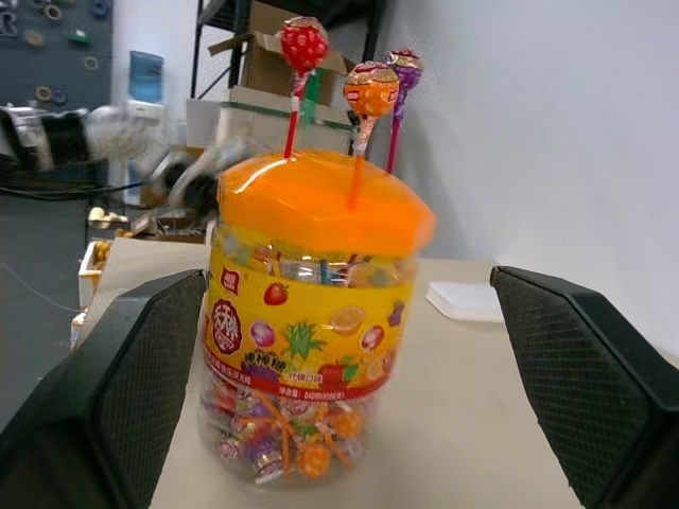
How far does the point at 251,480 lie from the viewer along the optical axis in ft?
0.86

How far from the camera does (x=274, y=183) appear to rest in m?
0.21

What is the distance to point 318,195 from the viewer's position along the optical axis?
0.693 feet

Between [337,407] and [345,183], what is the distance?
0.13 metres

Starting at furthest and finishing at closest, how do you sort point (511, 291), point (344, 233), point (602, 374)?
point (344, 233)
point (511, 291)
point (602, 374)

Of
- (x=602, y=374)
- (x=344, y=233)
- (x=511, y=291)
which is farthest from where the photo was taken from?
(x=344, y=233)

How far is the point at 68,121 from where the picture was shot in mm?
397

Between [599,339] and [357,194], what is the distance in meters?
0.16

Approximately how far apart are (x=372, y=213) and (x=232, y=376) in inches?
4.71

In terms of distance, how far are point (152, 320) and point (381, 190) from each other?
0.17 meters

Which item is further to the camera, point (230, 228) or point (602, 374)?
point (230, 228)

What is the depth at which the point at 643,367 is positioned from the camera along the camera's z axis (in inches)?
2.39

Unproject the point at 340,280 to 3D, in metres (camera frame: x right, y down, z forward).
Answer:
(0.003, 0.014, 0.215)

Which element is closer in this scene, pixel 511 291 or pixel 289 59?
pixel 511 291

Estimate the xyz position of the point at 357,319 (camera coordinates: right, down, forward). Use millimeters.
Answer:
(12, 35, 219)

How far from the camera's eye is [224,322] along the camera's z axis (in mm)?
232

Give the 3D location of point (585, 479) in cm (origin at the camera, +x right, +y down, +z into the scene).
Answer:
(4.1, 3.7, 6.7)

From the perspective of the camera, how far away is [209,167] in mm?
426

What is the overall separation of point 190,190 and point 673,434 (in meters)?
0.43

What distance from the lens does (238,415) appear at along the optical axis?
0.797 feet

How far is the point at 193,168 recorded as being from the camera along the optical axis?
0.43 metres

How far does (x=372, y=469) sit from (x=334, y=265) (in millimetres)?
170

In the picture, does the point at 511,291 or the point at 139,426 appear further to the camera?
the point at 511,291
